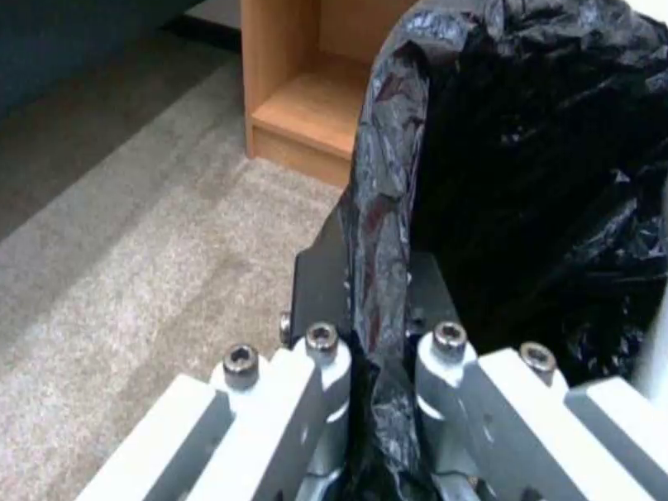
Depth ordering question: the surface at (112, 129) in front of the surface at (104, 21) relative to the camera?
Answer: No.
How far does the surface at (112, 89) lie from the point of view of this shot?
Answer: Around 0.883 m.
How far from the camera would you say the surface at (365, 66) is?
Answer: Around 0.888 m.
